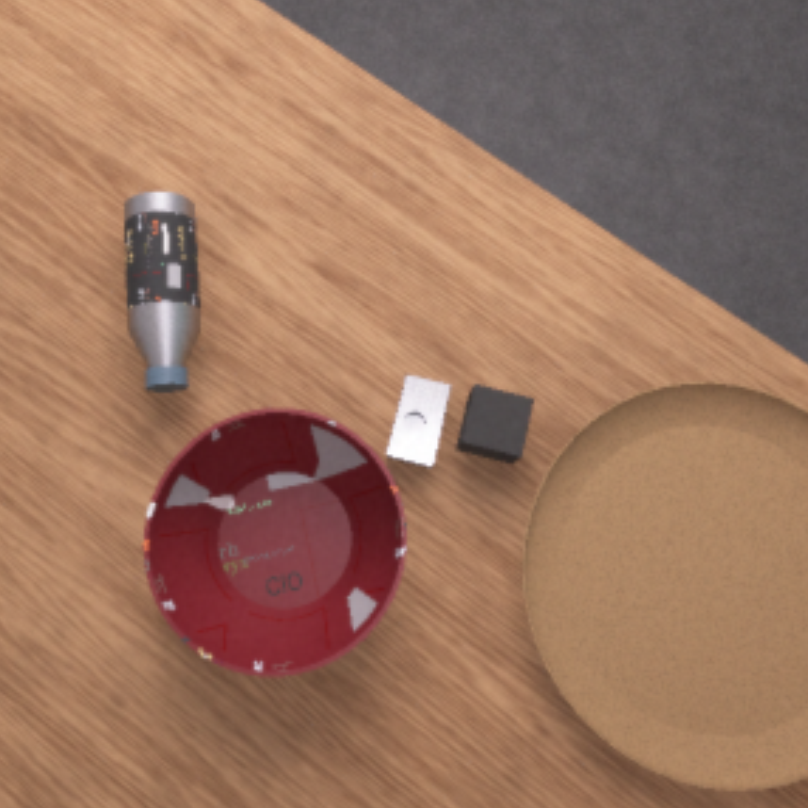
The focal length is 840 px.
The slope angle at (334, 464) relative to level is 55 degrees.
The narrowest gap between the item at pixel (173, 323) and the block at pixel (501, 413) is 8 inches.
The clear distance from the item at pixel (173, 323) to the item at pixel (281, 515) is 2 inches.
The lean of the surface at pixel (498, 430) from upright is 90 degrees.
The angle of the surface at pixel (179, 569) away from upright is 31 degrees.
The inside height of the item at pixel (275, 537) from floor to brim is 2 inches.
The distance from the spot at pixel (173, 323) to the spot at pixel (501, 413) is 9 inches.
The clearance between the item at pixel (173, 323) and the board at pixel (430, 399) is 6 inches.
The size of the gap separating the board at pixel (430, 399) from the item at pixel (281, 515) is 1 inch.
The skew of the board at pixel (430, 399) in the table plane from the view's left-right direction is 77 degrees.
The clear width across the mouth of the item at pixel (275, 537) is 6 inches.
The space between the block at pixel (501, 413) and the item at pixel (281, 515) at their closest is 2 inches.
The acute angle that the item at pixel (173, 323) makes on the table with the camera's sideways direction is 84 degrees.
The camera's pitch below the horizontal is 80 degrees.
